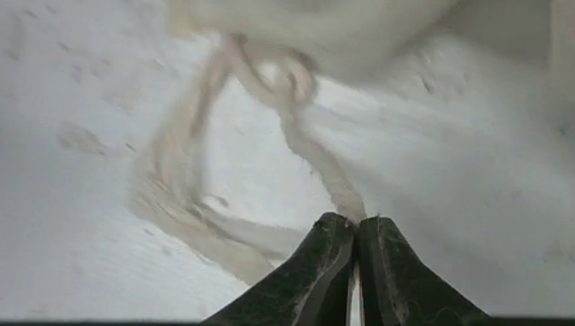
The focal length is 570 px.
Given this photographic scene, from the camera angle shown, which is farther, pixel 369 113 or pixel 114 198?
pixel 114 198

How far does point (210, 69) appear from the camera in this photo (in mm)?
239

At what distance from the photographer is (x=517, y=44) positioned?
0.709ft

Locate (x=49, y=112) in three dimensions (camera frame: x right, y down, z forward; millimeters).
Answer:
(-98, -21, 251)

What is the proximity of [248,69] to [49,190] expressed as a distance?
99 millimetres

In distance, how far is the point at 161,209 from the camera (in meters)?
0.245

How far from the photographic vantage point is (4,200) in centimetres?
25.7

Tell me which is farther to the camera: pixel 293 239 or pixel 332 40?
pixel 293 239

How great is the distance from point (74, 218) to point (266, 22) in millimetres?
133

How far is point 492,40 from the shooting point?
0.714 feet

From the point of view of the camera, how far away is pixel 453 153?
8.76 inches

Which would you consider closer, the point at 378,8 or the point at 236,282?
the point at 378,8

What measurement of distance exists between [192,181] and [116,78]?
53 millimetres

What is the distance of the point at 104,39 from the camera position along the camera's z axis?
0.246m

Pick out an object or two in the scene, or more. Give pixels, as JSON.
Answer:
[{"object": "cream cord", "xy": [266, 86]}]

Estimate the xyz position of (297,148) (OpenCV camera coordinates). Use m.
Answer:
(0.005, -0.006, 0.234)

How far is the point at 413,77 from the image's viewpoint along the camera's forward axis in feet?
0.735

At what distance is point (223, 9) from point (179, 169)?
0.088 meters
